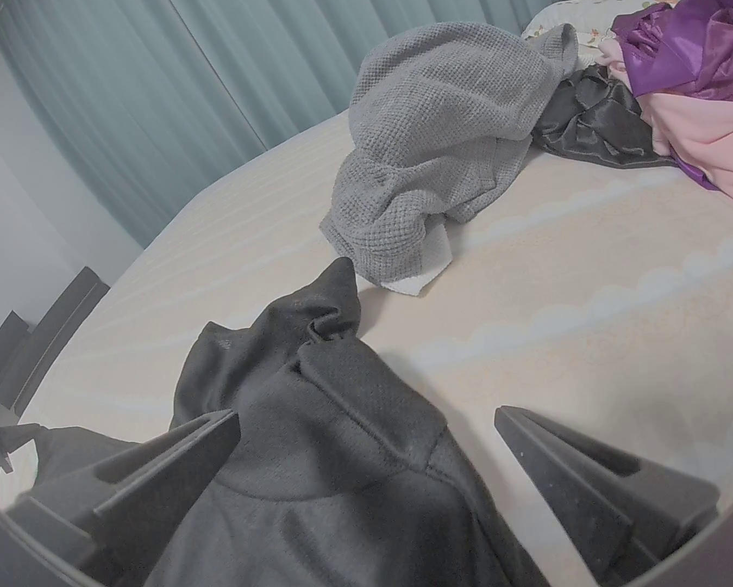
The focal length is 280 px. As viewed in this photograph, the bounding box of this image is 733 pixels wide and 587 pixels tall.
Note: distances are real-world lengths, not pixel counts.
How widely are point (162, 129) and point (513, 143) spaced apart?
6.126ft

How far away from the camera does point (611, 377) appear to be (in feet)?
0.281

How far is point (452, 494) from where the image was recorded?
80 millimetres

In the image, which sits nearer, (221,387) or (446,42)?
(221,387)

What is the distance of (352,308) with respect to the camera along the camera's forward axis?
13.9 cm

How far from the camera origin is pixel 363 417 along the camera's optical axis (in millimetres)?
96

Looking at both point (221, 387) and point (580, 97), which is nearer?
point (221, 387)

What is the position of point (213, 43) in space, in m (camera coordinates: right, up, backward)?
(-0.717, 1.162, -0.912)

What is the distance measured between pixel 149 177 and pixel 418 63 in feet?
6.797

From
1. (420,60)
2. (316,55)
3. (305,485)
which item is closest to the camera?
(305,485)

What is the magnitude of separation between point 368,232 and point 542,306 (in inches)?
3.62

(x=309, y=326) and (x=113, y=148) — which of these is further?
(x=113, y=148)

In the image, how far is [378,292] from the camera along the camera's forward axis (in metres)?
0.175

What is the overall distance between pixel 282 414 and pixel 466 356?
0.084 m

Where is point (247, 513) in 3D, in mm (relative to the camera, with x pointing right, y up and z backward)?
(-53, -100, -103)

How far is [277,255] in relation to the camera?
27.6cm

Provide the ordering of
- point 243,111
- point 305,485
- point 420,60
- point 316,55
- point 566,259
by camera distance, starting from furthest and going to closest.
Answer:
point 243,111 > point 316,55 > point 420,60 > point 566,259 > point 305,485

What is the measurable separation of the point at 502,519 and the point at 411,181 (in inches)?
5.96

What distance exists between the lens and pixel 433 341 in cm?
13.5

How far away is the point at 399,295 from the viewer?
0.166 m

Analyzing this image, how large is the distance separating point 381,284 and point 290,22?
1.378 metres

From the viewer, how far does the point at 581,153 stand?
167 mm

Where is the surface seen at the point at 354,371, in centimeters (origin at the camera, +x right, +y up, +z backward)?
(-0.5, -3.0, -10.8)
